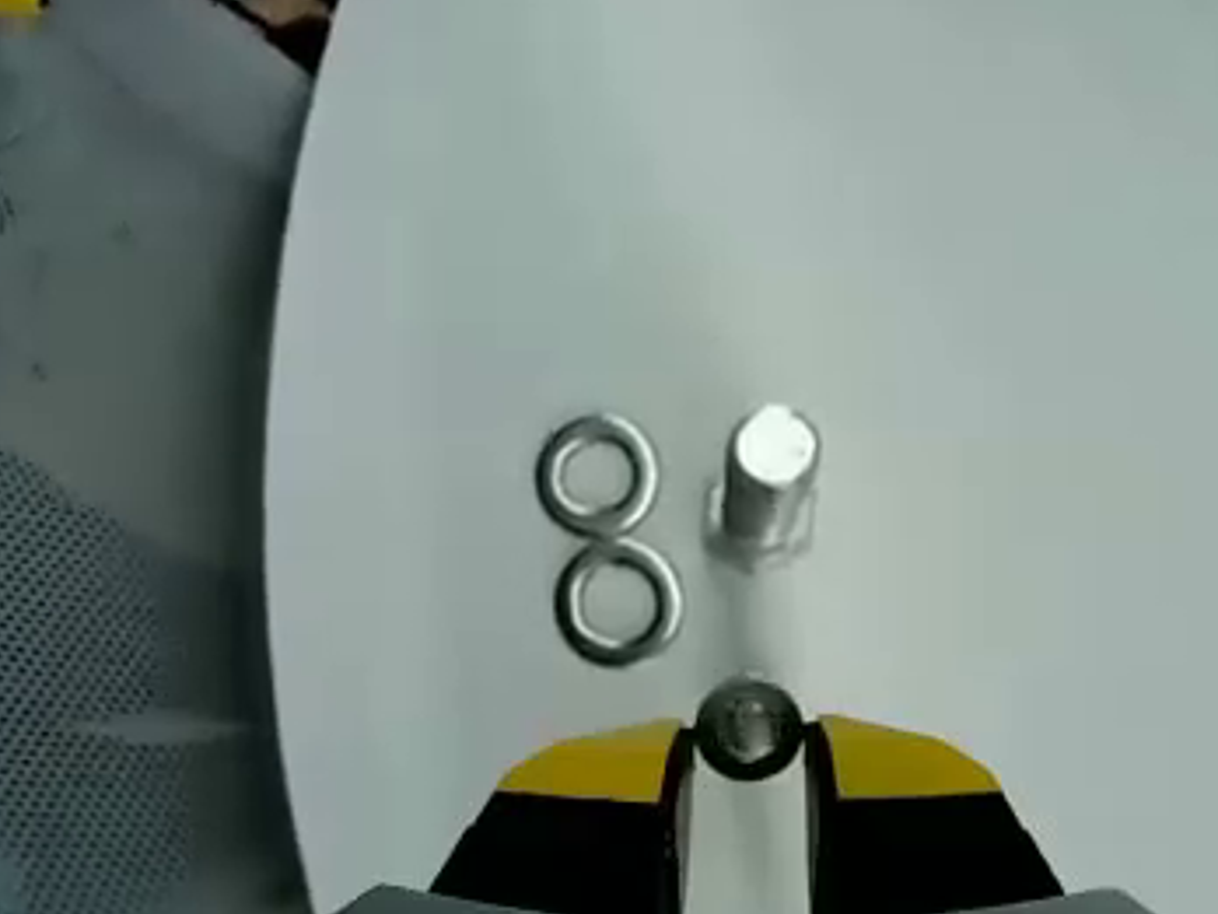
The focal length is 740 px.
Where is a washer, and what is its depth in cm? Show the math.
Position in the image: (607, 555)
Endpoints: (554, 604), (680, 604)
Apparent span = 680 - 554 = 126 px
Physical span ≈ 3.6 cm
Depth = focal length · physical span / apparent span = 740 · 3.6 / 126 = 21.1 cm
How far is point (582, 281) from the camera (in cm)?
24.2
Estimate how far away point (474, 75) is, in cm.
28.1
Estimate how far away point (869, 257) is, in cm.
24.5
